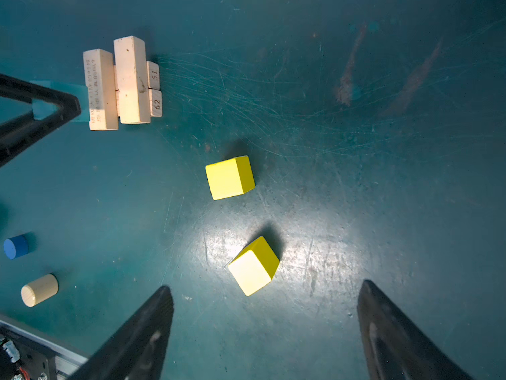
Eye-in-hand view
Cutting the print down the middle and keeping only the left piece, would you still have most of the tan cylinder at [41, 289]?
yes

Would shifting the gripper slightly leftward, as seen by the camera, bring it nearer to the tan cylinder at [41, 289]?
yes

